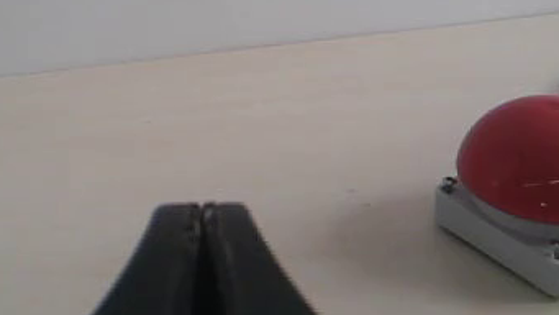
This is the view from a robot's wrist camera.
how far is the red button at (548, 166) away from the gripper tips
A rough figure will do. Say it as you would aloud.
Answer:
Thirty-three centimetres.
